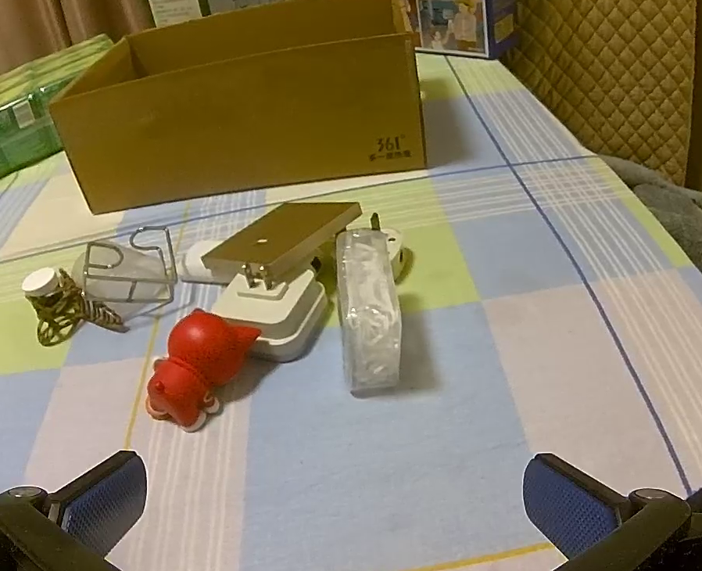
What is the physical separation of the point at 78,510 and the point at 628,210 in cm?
44.3

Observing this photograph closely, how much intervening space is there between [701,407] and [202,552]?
273mm

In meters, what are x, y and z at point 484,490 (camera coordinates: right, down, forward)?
(0.064, 0.098, 0.263)

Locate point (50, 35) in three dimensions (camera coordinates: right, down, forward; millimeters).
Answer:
(-898, -768, 1485)

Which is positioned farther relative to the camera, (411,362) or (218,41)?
(218,41)

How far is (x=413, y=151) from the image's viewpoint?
507 millimetres

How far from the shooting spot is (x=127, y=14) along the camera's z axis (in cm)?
146.5

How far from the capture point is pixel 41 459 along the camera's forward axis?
0.31 m

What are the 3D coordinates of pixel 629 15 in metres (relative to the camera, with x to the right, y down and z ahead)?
(0.442, -0.433, 0.783)

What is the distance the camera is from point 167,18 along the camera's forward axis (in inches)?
26.28

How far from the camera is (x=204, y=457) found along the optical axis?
302 mm

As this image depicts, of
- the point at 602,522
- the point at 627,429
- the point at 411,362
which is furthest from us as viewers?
the point at 411,362

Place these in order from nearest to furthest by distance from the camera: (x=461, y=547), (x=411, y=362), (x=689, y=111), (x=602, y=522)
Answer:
(x=602, y=522)
(x=461, y=547)
(x=411, y=362)
(x=689, y=111)

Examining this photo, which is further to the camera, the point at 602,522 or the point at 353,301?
the point at 353,301

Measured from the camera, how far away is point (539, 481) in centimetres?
11.6

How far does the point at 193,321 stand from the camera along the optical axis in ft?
1.09

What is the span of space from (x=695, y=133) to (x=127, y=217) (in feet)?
3.28

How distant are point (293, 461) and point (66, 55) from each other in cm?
77.0

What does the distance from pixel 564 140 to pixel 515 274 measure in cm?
21.9

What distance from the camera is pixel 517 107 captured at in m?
0.60

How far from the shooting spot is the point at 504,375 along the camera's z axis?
1.047 ft

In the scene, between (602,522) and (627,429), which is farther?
(627,429)

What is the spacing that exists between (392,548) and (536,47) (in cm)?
78.5
